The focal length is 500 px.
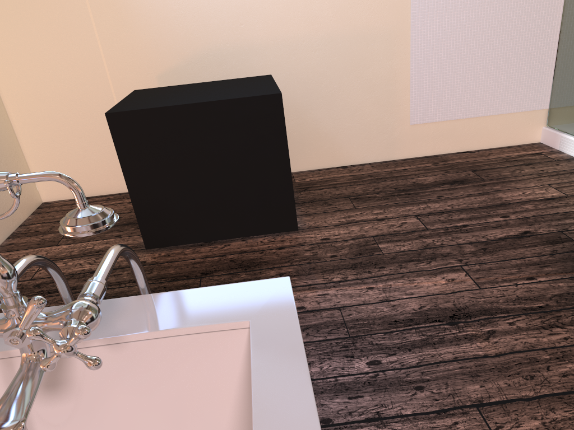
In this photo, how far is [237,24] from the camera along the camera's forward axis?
10.9 feet

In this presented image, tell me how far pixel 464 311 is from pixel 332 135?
2.08 meters

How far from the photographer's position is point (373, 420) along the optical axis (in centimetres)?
153

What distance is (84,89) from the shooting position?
3.42 meters

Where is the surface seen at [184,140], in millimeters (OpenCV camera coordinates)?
(-519, -481, 2522)

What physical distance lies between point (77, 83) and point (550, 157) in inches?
132

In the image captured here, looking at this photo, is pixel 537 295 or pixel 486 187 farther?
pixel 486 187

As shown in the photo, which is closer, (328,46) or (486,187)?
(486,187)

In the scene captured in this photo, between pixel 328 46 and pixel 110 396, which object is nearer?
pixel 110 396

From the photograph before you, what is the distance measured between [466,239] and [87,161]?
2.69m

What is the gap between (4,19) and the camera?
3.19 meters

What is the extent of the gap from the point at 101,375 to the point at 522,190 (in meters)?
2.82

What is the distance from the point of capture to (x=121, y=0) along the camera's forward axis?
3210 mm

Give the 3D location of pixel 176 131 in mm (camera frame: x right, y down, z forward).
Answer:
(-554, -519, 2498)

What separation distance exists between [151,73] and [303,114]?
110cm

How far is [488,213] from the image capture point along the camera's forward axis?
2781 millimetres

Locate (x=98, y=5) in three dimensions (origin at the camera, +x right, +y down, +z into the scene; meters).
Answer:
(-1.21, -1.48, 3.21)

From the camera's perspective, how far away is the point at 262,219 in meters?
2.77

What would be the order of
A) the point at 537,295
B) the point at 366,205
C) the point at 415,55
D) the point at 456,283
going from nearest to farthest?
the point at 537,295
the point at 456,283
the point at 366,205
the point at 415,55

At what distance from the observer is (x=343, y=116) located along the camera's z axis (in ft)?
12.0

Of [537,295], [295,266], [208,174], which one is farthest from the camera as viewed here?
[208,174]

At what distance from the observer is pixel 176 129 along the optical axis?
2492 mm

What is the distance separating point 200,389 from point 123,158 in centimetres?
186
